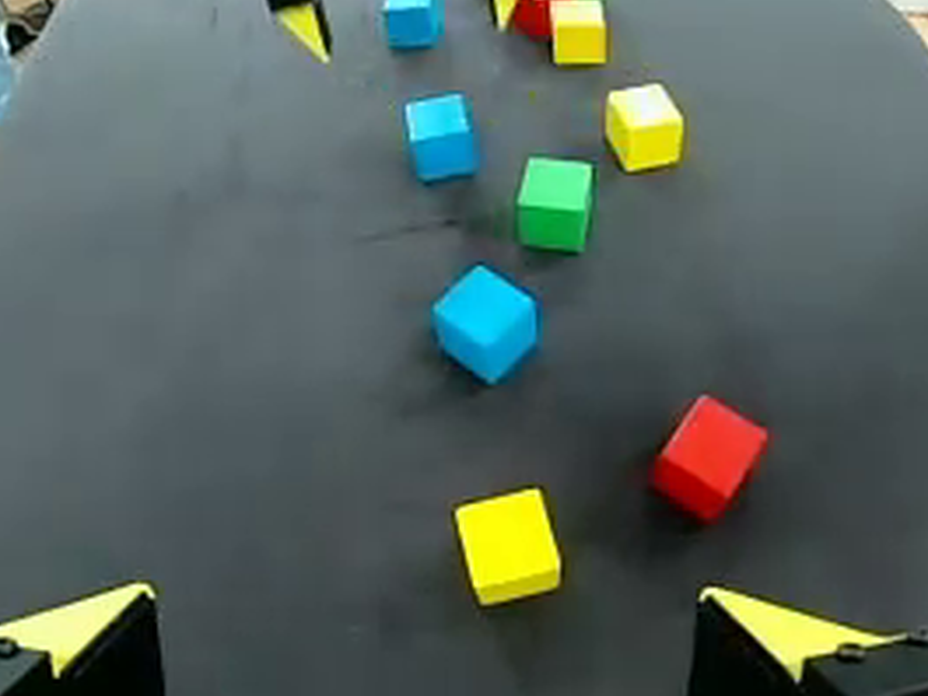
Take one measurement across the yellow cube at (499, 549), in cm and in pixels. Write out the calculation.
Physical span ~ 3.1 cm
Edges: (465, 558), (553, 536)
Span in the image = sqrt((553 - 465)**2 + (558 - 536)**2) = 91 px
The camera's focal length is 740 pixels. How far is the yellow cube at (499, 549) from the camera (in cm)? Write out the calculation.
Depth = focal length * physical span / span in the image = 740 * 3.1 / 91 = 25.2 cm
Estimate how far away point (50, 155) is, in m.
0.459
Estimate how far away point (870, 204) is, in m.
0.329
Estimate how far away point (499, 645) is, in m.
0.251
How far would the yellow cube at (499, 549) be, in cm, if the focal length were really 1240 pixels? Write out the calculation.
Depth = focal length * physical span / span in the image = 1240 * 3.1 / 91 = 42.2 cm
